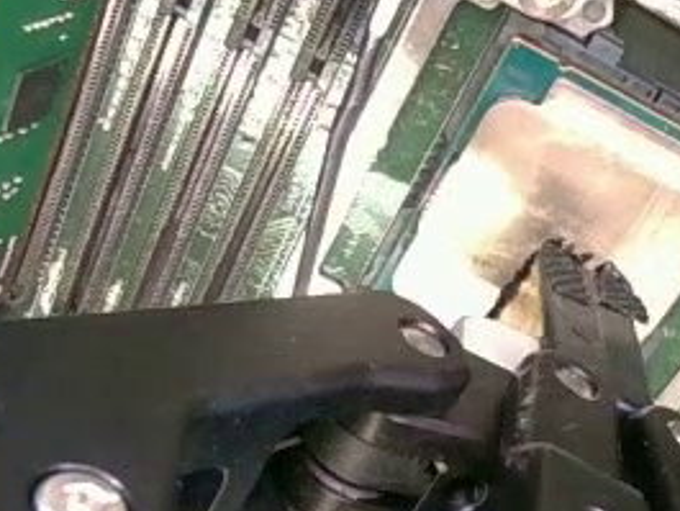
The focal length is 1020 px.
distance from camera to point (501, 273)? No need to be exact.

16 centimeters

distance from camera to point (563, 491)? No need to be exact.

9 centimeters

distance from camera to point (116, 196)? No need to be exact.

17 centimeters

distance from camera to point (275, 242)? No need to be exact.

17 centimeters

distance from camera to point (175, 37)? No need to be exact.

16 centimeters

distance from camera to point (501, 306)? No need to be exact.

16 centimeters

